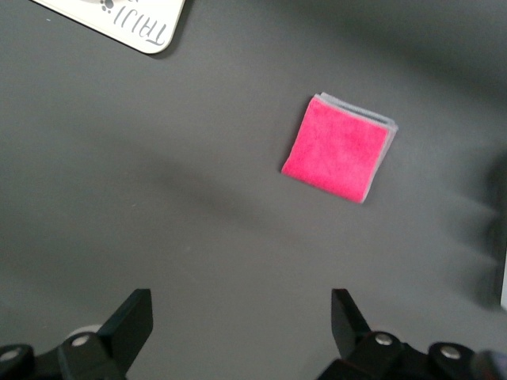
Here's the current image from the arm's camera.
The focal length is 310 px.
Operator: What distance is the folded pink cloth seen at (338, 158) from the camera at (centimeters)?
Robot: 41.6 centimeters.
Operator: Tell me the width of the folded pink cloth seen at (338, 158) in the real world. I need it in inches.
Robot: 4.7 inches.
